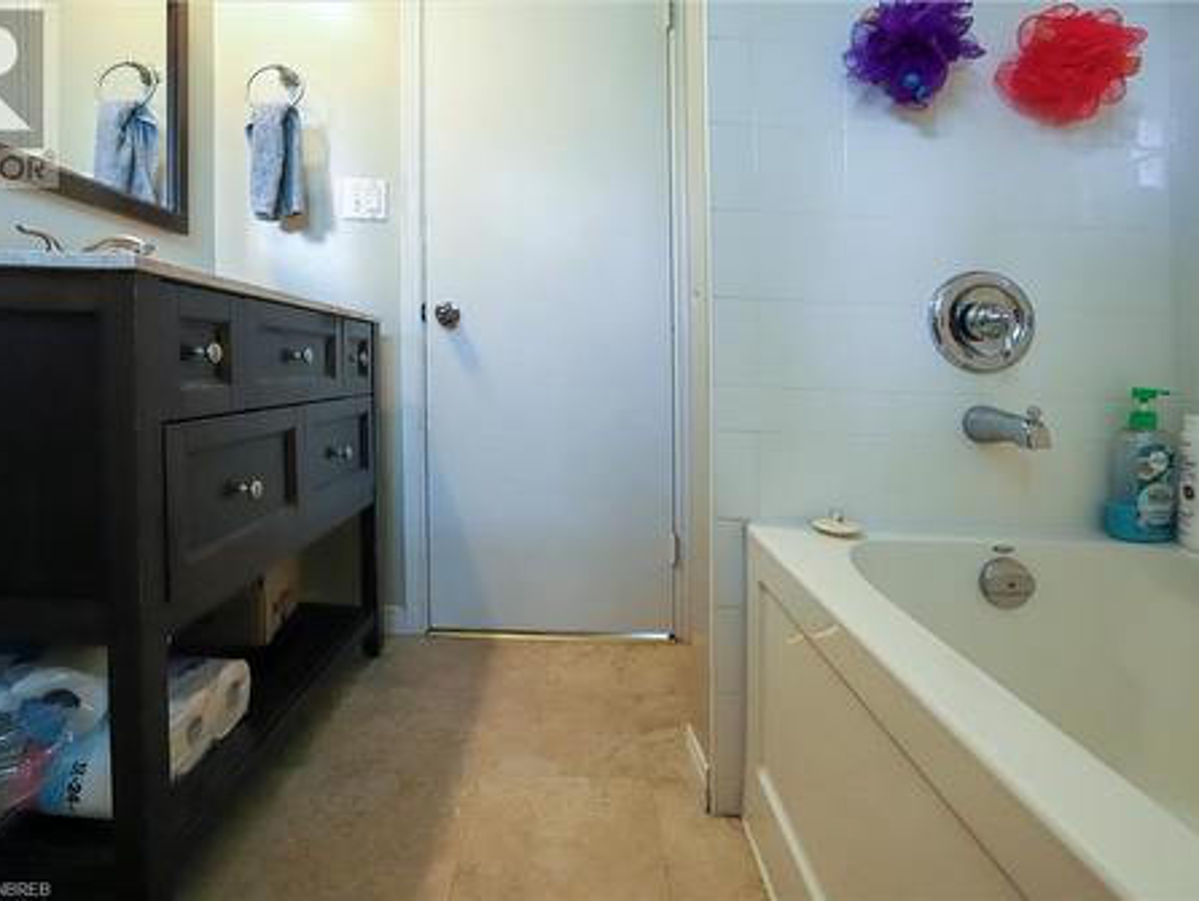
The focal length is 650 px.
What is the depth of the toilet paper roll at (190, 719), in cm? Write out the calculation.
Edges: (189, 661), (187, 772)
Real size: about 16.6 cm
Size in pixels = sqrt((189 - 187)^2 + (772 - 661)^2) = 111 px
Distance = focal length * real size / size in pixels = 650 * 16.6 / 111 = 97.2 cm
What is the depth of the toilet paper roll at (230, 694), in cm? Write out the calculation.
Edges: (231, 659), (223, 739)
Real size: about 13.1 cm
Size in pixels = sqrt((231 - 223)^2 + (739 - 659)^2) = 80 px
Distance = focal length * real size / size in pixels = 650 * 13.1 / 80 = 106.4 cm
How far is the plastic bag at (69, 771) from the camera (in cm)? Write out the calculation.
Edges: (102, 723), (102, 819)
Real size: about 12.0 cm
Size in pixels = 819 - 723 = 96 px
Distance = focal length * real size / size in pixels = 650 * 12.0 / 96 = 81.2 cm
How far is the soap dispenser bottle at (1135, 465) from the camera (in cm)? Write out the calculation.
Edges: (1146, 387), (1138, 543)
Real size: about 25.8 cm
Size in pixels = sqrt((1146 - 1138)^2 + (543 - 387)^2) = 156 px
Distance = focal length * real size / size in pixels = 650 * 25.8 / 156 = 107.5 cm
